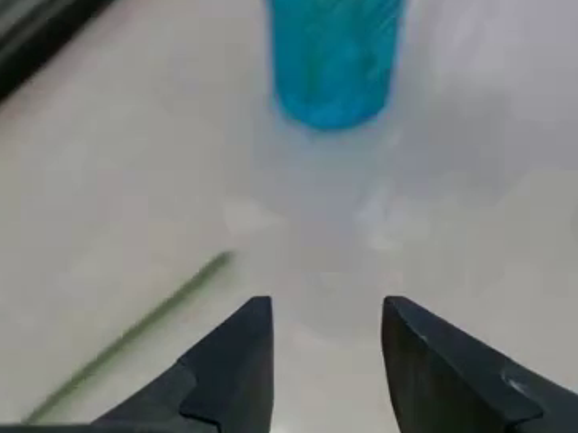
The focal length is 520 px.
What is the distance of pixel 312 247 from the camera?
231mm

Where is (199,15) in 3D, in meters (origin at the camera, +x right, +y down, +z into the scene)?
(-0.055, -0.124, 0.319)

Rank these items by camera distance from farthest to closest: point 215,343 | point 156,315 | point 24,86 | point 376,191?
point 24,86, point 376,191, point 156,315, point 215,343

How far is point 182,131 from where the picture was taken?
0.885 feet

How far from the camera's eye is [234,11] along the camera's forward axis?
31.8 cm

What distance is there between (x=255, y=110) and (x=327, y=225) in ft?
0.260

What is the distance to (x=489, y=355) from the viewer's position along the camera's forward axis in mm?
77

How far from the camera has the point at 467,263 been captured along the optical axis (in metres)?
0.223

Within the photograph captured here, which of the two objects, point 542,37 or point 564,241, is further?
point 542,37

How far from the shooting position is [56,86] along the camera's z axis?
11.50 inches

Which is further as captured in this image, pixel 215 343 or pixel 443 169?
pixel 443 169

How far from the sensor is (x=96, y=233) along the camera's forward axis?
0.239 metres

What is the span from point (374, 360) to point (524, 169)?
0.394ft

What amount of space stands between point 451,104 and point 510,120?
0.030 meters

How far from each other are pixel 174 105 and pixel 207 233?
0.274ft

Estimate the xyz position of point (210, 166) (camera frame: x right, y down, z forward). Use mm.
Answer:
(-39, -25, 257)

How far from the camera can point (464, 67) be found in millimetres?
285

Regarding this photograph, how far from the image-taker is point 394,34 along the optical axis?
240 millimetres

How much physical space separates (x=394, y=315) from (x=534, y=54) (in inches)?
9.76

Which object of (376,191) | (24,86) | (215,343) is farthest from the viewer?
(24,86)

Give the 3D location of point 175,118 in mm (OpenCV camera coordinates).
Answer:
(-60, -52, 275)

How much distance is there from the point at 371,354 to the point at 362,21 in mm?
141

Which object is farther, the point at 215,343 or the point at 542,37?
the point at 542,37
